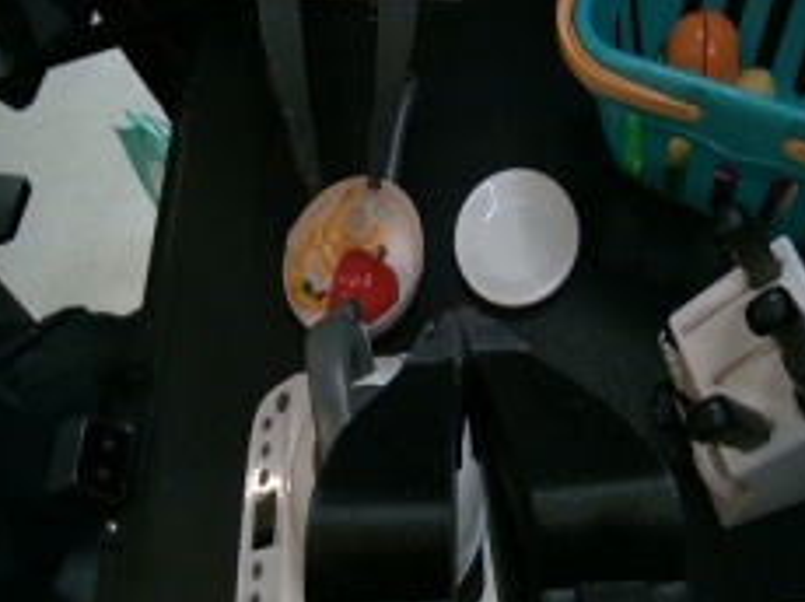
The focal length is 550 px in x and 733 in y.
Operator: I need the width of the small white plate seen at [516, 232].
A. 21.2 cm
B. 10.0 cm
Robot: B
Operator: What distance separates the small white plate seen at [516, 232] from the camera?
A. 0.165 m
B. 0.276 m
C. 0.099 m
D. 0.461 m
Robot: D
